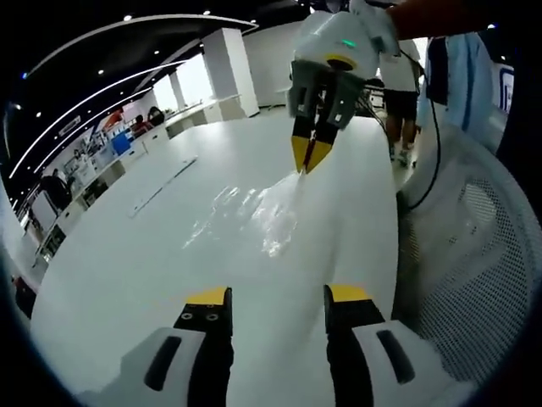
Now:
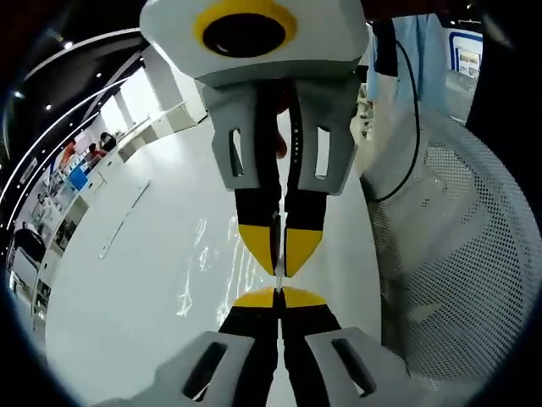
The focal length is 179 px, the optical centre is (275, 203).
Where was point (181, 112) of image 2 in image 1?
[234, 103]
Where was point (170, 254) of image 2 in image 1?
[201, 223]
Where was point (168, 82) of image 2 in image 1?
[226, 73]
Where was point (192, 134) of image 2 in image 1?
[244, 124]
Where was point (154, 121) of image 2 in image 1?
[206, 107]
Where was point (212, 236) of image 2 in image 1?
[246, 215]
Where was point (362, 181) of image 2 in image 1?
[396, 195]
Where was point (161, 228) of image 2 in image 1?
[198, 199]
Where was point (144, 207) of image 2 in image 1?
[185, 179]
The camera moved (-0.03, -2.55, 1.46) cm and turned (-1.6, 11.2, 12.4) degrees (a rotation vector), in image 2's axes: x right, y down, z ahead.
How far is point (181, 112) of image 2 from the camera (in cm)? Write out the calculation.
Same point in image 1: (234, 103)
Lens distortion: too large to triangulate
Depth ≈ 315.7 cm
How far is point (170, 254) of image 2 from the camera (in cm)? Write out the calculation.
Same point in image 1: (201, 223)
Lens distortion: too large to triangulate
Depth ≈ 26.0 cm
